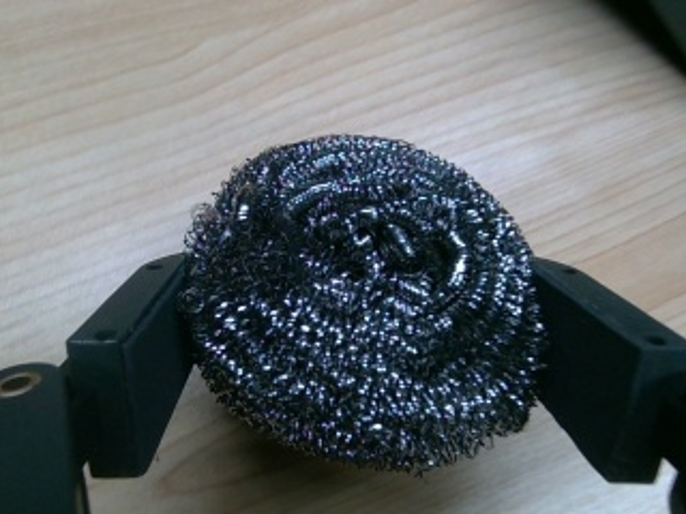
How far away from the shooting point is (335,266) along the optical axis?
3.15 inches

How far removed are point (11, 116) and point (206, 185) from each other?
7.0 cm

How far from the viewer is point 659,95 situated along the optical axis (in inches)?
6.53

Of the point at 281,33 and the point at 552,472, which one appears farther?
the point at 281,33

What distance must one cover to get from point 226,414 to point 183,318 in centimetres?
4.3

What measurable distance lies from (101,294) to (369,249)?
0.273 feet

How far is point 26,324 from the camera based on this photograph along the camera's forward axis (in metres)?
0.119

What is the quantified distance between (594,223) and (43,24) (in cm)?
19.7

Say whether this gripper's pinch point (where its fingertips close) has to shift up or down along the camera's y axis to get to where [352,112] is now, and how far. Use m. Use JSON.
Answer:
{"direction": "up", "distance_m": 0.055}

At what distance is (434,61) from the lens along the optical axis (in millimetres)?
165

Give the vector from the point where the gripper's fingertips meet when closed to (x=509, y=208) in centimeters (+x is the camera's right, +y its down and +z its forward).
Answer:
(4.9, -2.2, 3.0)

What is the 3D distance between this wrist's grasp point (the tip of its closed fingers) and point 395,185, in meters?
0.034

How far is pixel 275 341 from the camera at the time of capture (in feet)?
0.240

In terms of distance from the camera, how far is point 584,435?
0.252ft

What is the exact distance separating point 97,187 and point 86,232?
1.5 cm

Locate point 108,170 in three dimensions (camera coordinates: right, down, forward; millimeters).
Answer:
(-72, -27, 138)

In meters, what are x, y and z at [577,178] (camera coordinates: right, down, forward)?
(0.073, -0.024, 0.150)

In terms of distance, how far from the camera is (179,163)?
14.1 cm

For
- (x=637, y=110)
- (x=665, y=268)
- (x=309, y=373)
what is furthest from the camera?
(x=637, y=110)

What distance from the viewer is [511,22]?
0.174 meters

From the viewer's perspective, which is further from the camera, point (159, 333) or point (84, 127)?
point (84, 127)

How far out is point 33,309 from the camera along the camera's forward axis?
4.73 inches

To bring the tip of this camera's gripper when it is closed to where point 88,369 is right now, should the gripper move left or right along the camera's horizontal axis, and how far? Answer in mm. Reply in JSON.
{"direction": "left", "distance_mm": 36}

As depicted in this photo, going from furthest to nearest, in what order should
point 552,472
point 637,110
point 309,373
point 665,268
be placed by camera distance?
point 637,110, point 665,268, point 552,472, point 309,373

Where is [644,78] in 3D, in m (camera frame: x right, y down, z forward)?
(0.104, -0.062, 0.169)

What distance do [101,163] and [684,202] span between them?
180 mm
